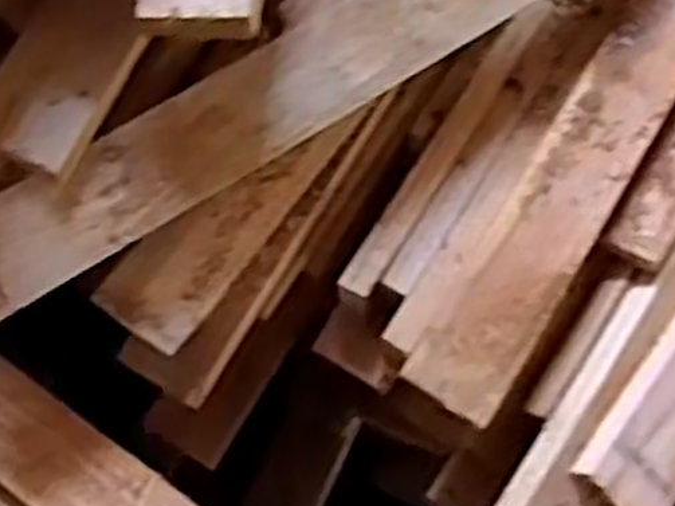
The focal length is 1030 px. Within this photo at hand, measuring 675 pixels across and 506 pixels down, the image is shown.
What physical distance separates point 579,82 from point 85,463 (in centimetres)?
35.7

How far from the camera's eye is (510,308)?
57.5 cm

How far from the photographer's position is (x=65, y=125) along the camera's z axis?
0.477m

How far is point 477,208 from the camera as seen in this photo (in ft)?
2.003

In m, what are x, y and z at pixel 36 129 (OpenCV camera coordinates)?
(-0.141, -0.058, 0.472)

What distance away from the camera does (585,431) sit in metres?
0.582

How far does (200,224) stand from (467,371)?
0.162m

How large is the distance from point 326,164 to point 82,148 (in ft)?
0.518

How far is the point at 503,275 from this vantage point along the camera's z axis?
578 millimetres

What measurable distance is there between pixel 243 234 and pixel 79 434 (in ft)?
0.471

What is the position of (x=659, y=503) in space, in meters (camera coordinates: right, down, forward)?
(0.171, 0.132, 0.578)

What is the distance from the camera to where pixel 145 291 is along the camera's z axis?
0.539 m

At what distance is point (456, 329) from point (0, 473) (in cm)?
26.0

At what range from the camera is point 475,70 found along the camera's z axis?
2.110ft

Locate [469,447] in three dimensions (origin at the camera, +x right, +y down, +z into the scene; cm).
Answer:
(7.4, 11.0, 61.3)

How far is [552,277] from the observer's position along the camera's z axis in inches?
22.68

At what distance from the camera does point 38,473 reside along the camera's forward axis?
56.6cm

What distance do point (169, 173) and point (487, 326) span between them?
0.642 ft
